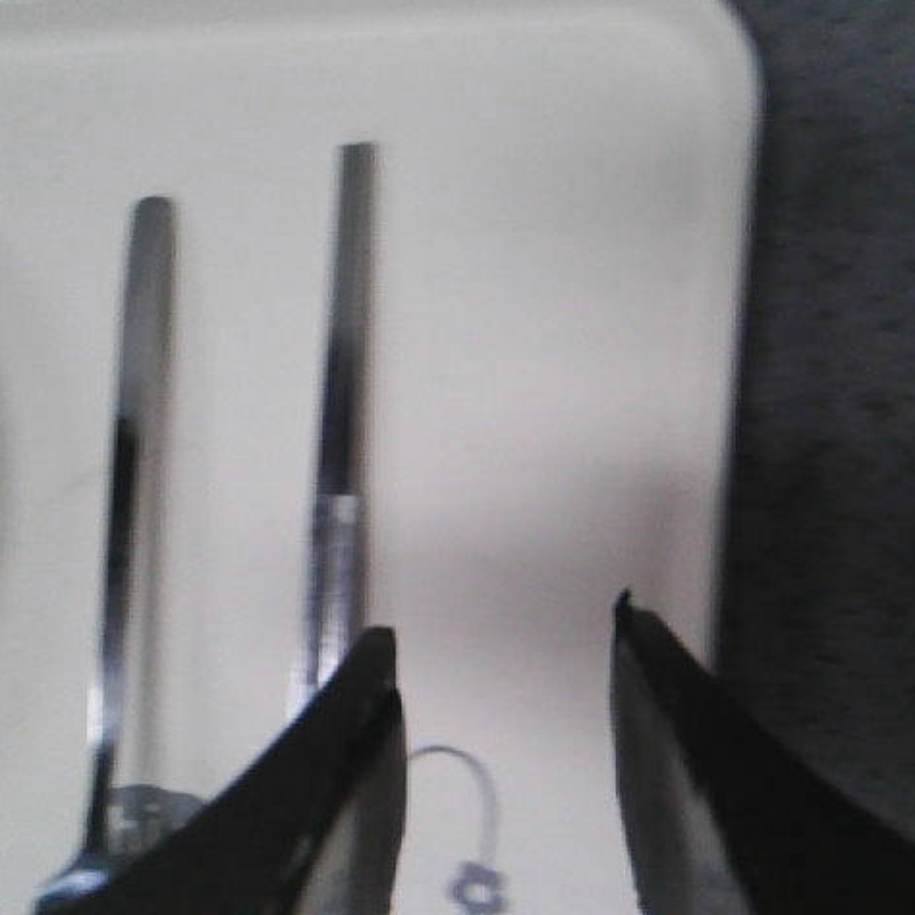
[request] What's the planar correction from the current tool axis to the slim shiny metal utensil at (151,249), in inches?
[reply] 3 inches left and 1 inch up
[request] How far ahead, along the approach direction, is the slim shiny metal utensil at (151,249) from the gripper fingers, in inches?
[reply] ~4 inches
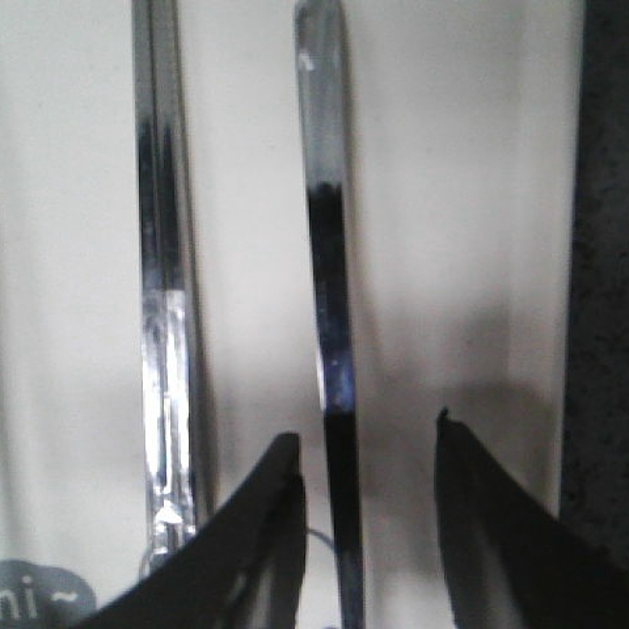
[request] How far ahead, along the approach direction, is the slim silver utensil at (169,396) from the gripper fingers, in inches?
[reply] ~1 inch
